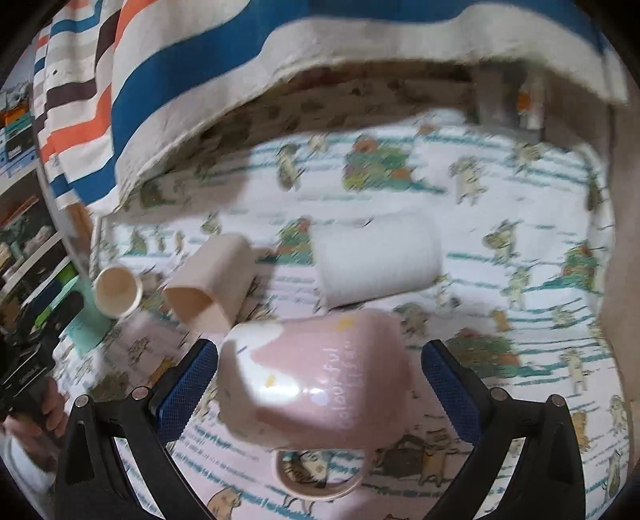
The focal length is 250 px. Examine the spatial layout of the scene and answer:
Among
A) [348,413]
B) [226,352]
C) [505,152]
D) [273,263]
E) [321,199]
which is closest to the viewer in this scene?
[348,413]

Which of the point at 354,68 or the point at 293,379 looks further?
the point at 354,68

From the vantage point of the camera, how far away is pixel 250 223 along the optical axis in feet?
1.057

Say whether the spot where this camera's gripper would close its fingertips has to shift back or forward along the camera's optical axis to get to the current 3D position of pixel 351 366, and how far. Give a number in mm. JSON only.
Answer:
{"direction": "back", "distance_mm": 33}

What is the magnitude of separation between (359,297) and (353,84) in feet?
1.070

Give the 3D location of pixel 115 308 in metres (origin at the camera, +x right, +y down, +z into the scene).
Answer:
(-0.303, 0.056, 0.266)

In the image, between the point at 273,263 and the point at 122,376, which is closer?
the point at 122,376

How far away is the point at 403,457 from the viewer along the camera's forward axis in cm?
11.7

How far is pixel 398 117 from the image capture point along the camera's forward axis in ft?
0.816

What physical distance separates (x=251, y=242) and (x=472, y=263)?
0.937 feet

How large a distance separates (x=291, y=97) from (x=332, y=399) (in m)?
0.429

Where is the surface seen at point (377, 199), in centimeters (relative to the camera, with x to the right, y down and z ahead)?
(6.1, -7.6, 24.9)

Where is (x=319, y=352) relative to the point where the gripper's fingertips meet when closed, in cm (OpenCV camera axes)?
(-0.2, -0.1, -2.6)

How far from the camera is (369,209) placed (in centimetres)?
25.9

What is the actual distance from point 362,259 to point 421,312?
8.5cm

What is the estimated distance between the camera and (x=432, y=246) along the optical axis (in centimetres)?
19.7

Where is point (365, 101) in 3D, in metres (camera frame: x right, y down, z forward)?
(0.068, -0.255, 0.305)

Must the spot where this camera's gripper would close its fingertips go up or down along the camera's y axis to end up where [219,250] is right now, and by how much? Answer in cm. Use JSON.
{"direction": "up", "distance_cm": 5.7}

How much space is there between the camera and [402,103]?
280 mm

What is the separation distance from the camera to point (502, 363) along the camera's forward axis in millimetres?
151

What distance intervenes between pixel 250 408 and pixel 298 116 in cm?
37.6

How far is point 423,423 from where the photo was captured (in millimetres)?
133

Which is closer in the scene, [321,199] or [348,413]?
[348,413]

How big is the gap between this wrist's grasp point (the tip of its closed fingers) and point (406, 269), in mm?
106

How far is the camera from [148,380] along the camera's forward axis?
188 mm

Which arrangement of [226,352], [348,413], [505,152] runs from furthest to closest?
[505,152]
[226,352]
[348,413]

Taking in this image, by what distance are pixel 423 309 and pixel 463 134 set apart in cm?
18.0
